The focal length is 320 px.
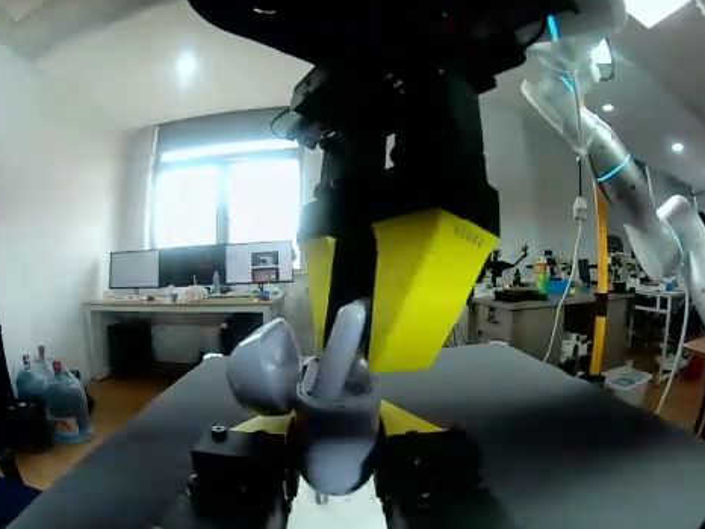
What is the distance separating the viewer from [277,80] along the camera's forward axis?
2401 millimetres

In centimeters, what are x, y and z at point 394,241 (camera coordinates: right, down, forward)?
(0.9, -0.5, 7.1)

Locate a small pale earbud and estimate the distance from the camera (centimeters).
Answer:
(348, 340), 7.8 centimeters

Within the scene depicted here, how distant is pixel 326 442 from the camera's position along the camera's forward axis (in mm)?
71

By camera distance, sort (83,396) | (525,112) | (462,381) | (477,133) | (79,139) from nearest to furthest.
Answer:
(477,133)
(462,381)
(83,396)
(79,139)
(525,112)

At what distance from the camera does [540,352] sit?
4.509 feet

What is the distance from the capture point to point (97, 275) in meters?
2.260

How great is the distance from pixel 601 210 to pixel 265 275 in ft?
7.615

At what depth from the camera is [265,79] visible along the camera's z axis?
235.2 centimetres

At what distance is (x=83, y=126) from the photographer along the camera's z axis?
1904mm

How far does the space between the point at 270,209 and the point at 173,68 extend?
1633 millimetres

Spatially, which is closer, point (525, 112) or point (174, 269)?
point (174, 269)

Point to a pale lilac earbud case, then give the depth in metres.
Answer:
[333,440], 0.071 metres

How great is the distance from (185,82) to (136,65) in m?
0.493

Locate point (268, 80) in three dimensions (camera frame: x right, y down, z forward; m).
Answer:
(-0.705, -1.616, 2.379)

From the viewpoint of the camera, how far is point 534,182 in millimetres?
2888

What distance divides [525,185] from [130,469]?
3512 mm

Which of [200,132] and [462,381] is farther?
[200,132]

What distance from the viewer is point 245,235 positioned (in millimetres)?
2962
